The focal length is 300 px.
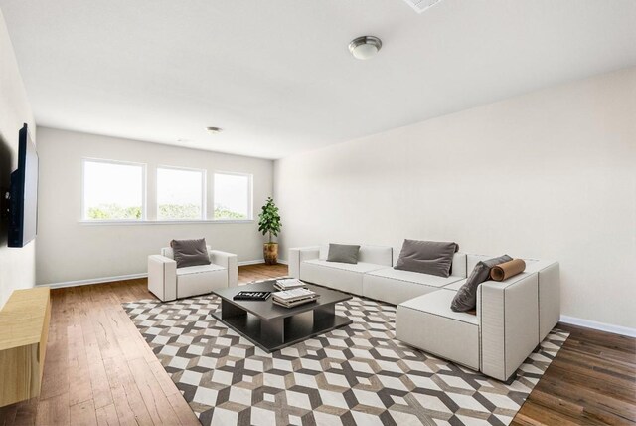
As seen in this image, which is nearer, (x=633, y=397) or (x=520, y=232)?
(x=633, y=397)

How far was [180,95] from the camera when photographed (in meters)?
3.41

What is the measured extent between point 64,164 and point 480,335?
20.1 ft

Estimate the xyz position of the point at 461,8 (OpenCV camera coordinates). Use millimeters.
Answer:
(960, -1365, 1981)

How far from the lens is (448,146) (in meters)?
4.18

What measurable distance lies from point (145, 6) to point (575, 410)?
3.73 metres

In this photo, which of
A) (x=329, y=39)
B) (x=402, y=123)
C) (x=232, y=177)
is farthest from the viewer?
(x=232, y=177)

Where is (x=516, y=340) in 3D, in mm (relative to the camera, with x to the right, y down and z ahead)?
(1466, 944, 2191)

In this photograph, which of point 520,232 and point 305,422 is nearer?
point 305,422

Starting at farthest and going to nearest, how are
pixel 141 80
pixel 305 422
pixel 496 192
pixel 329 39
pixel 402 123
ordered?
pixel 402 123 > pixel 496 192 > pixel 141 80 > pixel 329 39 > pixel 305 422

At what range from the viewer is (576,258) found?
313 cm

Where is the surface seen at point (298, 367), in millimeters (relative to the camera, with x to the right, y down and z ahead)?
(-149, 1191, 2285)

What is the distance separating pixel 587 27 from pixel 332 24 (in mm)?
1896

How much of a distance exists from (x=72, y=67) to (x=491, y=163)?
15.3 ft

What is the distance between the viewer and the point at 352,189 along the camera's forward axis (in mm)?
5543

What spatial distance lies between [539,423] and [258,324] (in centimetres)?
230

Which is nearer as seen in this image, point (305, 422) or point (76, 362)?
point (305, 422)

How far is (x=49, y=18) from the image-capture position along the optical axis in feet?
6.81

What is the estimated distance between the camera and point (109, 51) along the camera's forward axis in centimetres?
249

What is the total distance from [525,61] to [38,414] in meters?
4.49

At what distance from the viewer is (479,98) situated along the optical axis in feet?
11.6

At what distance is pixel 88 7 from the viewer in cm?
197

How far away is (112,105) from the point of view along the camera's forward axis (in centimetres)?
369
